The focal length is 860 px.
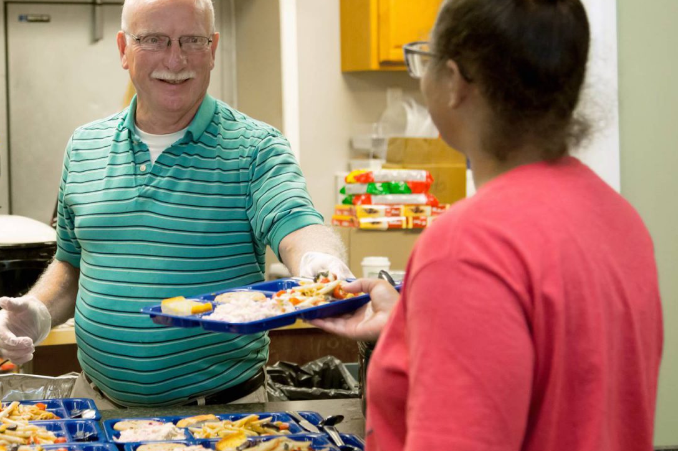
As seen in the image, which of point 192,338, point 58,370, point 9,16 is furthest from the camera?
point 9,16

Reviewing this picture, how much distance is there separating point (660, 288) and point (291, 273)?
3.74 ft

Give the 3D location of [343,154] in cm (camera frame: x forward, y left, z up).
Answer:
(486, -3, 40)

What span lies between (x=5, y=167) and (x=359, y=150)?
196 centimetres

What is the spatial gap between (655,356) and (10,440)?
120 cm

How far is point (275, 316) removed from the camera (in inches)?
59.2

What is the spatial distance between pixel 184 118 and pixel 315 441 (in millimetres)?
1011

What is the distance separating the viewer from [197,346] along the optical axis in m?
2.07

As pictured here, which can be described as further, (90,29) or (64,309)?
(90,29)

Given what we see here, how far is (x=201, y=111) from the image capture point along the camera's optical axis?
87.9 inches

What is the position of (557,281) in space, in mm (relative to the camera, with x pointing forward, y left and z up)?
(841, -213, -55)

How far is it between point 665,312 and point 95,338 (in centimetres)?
159

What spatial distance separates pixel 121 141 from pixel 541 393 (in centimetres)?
165

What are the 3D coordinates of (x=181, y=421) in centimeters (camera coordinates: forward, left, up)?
(173, 32, -40)

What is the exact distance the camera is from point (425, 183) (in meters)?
4.28

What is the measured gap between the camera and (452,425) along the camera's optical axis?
2.68ft

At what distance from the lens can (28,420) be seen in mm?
1734

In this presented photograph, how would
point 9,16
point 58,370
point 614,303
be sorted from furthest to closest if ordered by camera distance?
point 9,16 > point 58,370 > point 614,303

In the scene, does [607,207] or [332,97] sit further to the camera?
[332,97]

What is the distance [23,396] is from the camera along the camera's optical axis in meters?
2.05

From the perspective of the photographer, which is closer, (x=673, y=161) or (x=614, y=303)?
(x=614, y=303)

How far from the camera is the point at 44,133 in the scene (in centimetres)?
471

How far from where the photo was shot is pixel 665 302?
2.47 meters
